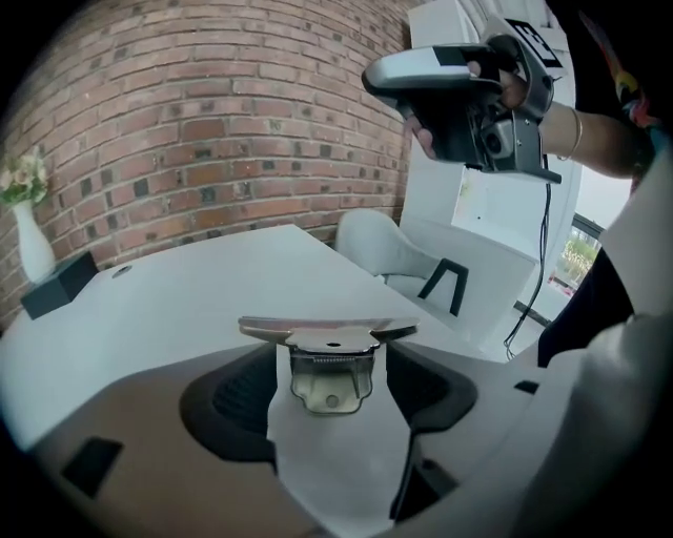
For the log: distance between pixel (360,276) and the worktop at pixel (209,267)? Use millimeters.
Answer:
Approximately 278 mm
